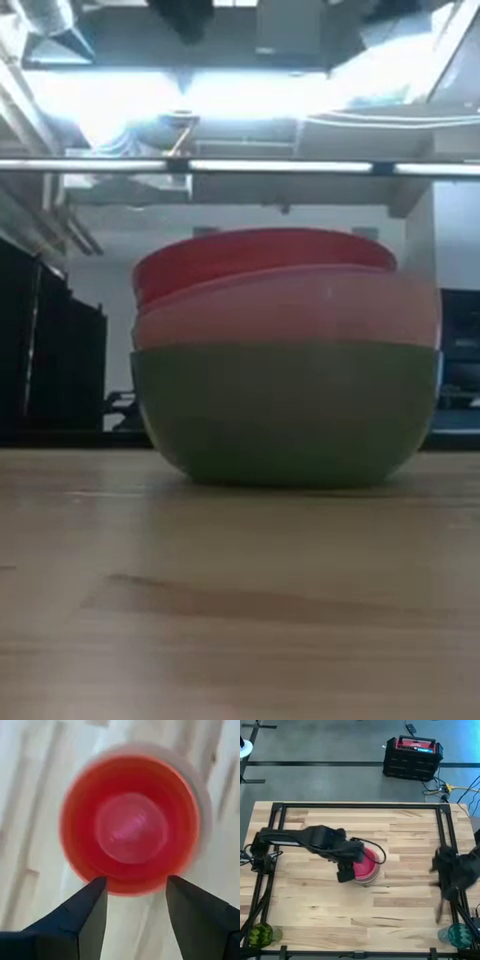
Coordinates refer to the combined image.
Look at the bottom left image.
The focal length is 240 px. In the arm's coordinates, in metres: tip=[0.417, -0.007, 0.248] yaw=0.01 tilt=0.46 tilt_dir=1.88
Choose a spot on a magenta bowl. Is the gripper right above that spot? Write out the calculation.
Magenta bowl: pixel (131, 830)
Spot straight below the gripper: (142, 877)
Gap right in the image ≈ -0.014 m
Gap up in the image ≈ 0.059 m
Image right, in the arm's axes = (cos(yaw), sin(yaw)) = (cos(0.01), sin(0.01)) = (1.000, 0.010)
Image up, in the arm's axes = (-sin(yaw), cos(yaw)) = (-0.010, 1.000)
Move = gap right × image right + gap up × image up = -0.014 × (1.000, 0.010) + 0.059 × (-0.010, 1.000) = (-0.015, 0.059) m
New position = tip + move = (0.417, -0.007) + (-0.015, 0.059) = (0.402, 0.052) m
Distance to move = √((-0.015)² + 0.059²) = 0.061 m
Lined up (within 0.02 m)? 0.061 ≥ 0.02, so no
